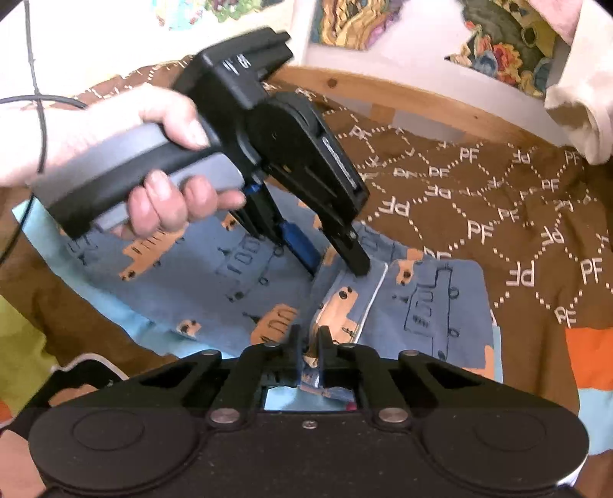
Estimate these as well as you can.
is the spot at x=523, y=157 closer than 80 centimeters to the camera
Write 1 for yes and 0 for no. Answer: 1
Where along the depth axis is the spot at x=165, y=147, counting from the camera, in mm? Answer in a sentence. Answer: The z-distance from the camera to the spot at x=165, y=147 is 132 millimeters.
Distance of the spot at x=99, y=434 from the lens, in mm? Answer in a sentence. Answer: Along the camera's viewing axis, the spot at x=99, y=434 is 40 millimeters out.
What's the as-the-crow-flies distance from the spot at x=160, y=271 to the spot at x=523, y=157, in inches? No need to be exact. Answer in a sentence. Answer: A string stretched from the spot at x=160, y=271 to the spot at x=523, y=157 would measure 21 inches.
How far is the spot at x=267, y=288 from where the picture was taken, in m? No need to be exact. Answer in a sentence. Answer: From the lens, the spot at x=267, y=288 is about 0.23 meters away.
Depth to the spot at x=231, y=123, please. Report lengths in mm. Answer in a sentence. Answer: From where the picture was taken, the spot at x=231, y=123 is about 145 millimeters away.
